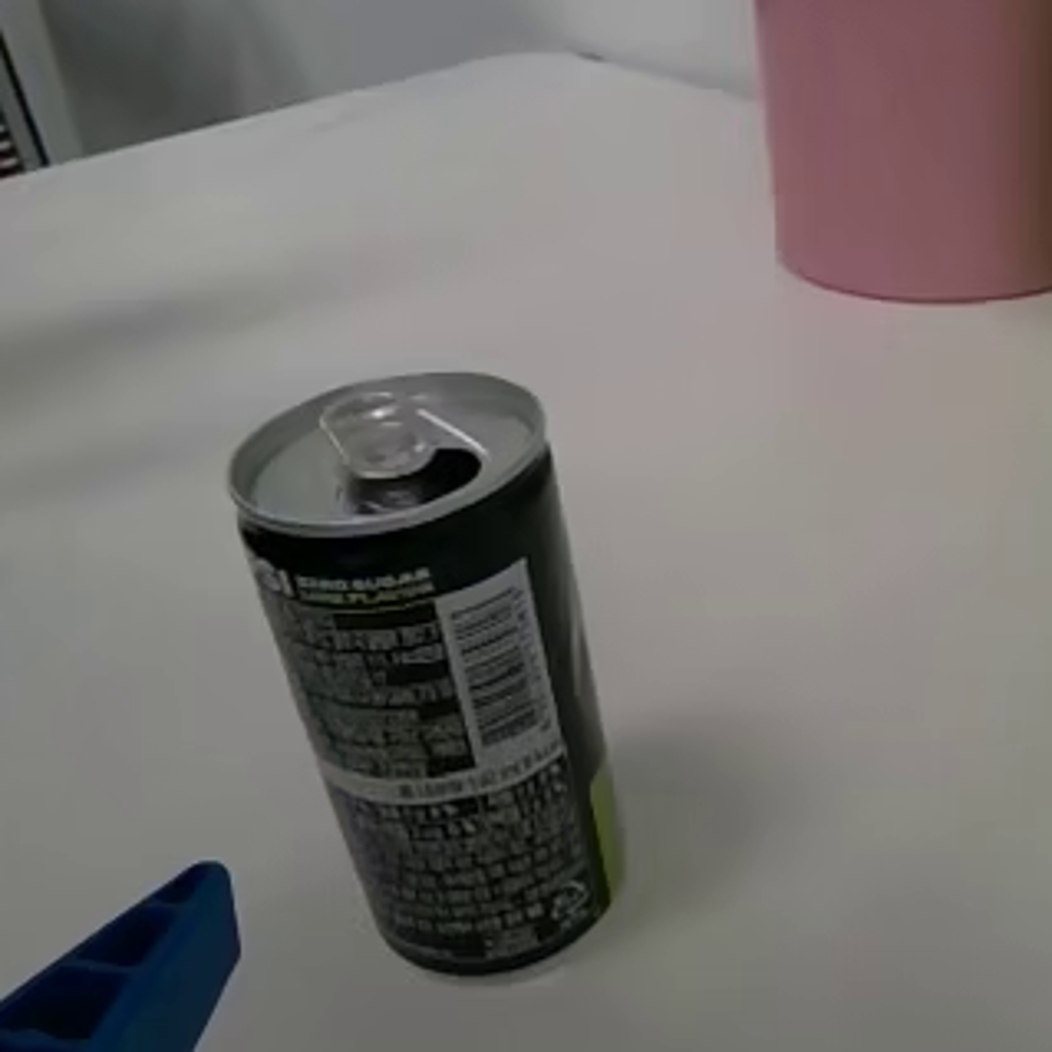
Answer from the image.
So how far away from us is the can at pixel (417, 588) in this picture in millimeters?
196
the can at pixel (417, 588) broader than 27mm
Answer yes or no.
yes
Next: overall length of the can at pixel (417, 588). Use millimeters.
111
